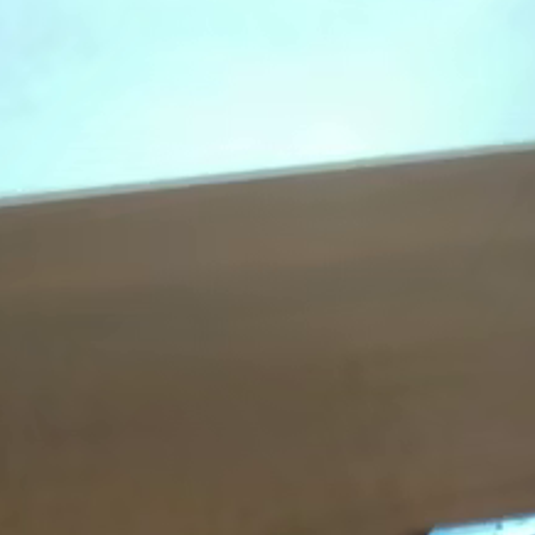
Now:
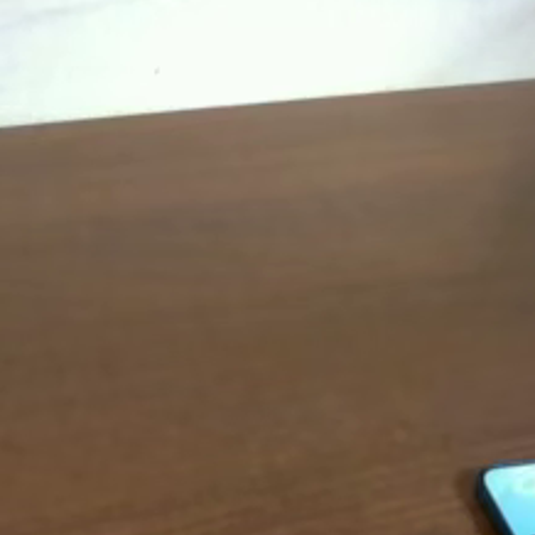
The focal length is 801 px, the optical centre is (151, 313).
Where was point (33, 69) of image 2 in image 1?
[29, 150]
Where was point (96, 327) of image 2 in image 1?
[87, 400]
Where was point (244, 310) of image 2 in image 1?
[219, 383]
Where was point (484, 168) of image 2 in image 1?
[441, 241]
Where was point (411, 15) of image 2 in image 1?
[376, 97]
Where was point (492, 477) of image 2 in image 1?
out of view
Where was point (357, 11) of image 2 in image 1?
[326, 93]
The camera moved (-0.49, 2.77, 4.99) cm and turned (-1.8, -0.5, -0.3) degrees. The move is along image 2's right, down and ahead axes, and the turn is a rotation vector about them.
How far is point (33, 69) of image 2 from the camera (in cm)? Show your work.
Match in image 1: (29, 150)
Lens distortion: small
With the camera's turn undone = (29, 150) rotated by (1.8, 0.5, 0.3) degrees = (36, 123)
Disparity in y = 123 - 69 = 54 px
Pixels from centre = 123 - 313 = -190 px
Depth = (focal length × move down - pixels from centre × move ahead) / disparity = (801 × 2.77 - (-190) × 4.99) / 54 = (2218.77 - (-948.1)) / 54 = 3166.87 / 54 = 58.6 cm
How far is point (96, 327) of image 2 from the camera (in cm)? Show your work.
Match in image 1: (87, 400)
Lens distortion: small
With the camera's turn undone = (87, 400) rotated by (1.8, 0.5, 0.3) degrees = (94, 374)
Disparity in y = 374 - 327 = 47 px
Pixels from centre = 374 - 313 = 61 px
Depth = (focal length × move down - pixels from centre × move ahead) / disparity = (801 × 2.77 - 61 × 4.99) / 47 = (2218.77 - 304.39) / 47 = 1914.38 / 47 = 40.7 cm
